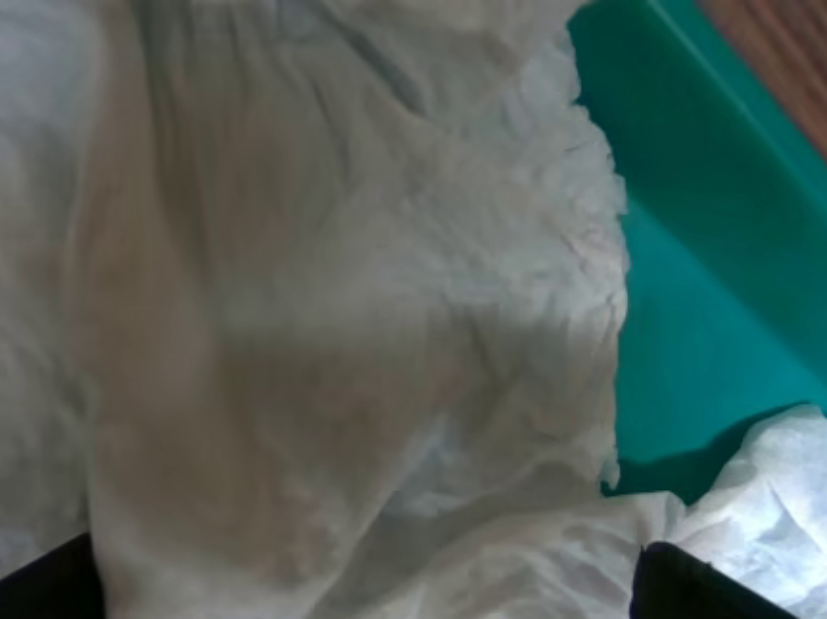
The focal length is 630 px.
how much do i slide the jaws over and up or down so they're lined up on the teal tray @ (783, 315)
That's 6.3 cm right and 3.5 cm up.
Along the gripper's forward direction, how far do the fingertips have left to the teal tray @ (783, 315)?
About 1.7 cm along the axis.
